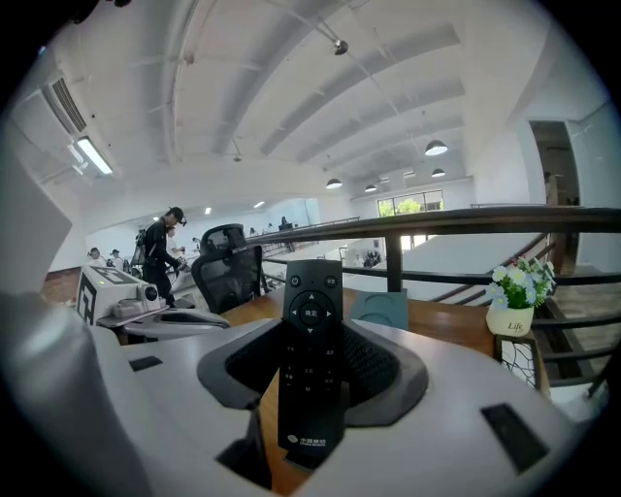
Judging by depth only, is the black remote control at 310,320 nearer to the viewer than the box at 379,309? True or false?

true

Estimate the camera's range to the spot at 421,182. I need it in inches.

179.6

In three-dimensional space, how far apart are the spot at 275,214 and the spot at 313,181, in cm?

194.0

